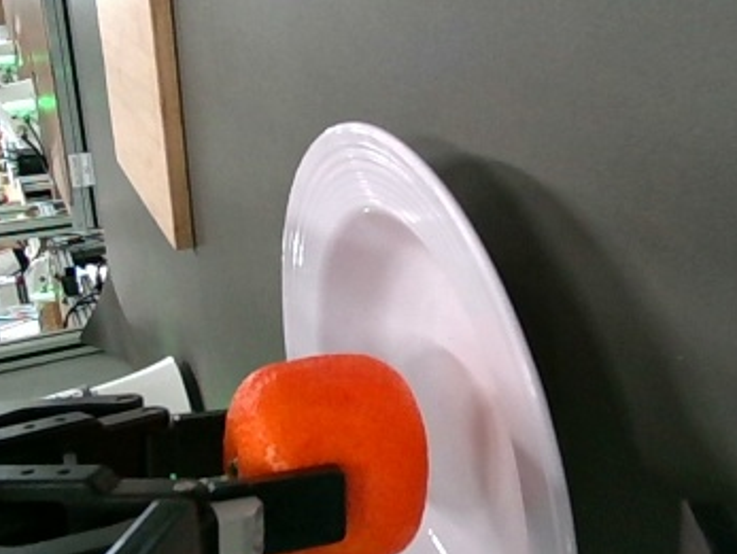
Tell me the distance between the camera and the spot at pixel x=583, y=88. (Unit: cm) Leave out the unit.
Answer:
21.2
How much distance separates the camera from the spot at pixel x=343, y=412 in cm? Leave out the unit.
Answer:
25.1
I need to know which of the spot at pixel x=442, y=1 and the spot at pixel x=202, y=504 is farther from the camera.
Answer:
spot at pixel x=442, y=1
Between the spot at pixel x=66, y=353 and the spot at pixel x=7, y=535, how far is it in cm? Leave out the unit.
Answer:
132.4
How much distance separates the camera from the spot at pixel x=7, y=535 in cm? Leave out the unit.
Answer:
22.4
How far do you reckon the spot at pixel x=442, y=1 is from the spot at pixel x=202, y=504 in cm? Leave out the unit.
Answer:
17.3
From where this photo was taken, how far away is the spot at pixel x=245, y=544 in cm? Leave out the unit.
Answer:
22.5
